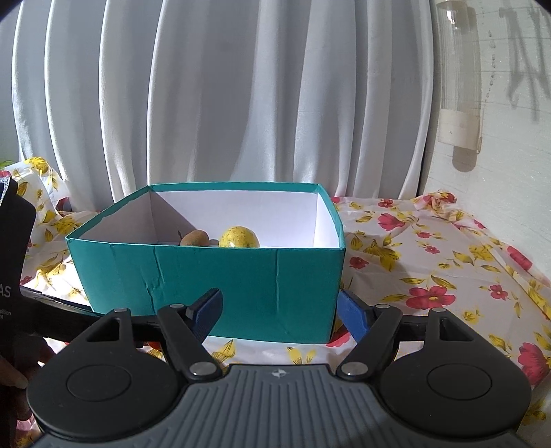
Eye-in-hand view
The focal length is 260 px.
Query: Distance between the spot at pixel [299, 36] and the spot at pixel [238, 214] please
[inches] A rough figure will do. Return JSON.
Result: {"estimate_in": 17}
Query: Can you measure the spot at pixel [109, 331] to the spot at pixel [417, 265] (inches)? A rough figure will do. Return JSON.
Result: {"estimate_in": 16}
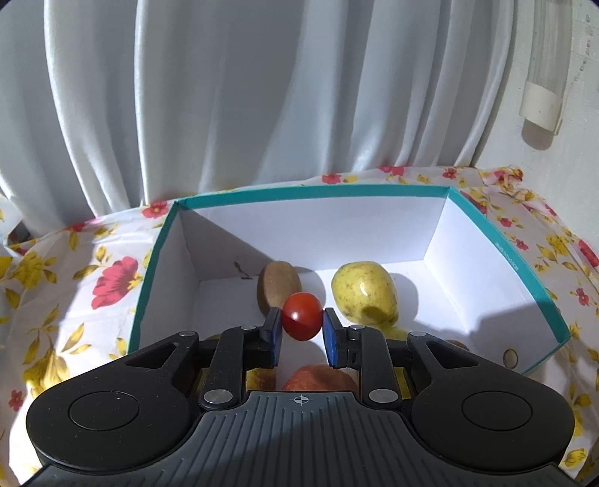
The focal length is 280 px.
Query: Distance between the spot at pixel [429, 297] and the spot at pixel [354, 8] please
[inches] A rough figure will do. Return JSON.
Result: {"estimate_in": 17}
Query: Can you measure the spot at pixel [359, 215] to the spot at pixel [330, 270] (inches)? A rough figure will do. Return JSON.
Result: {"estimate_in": 3}
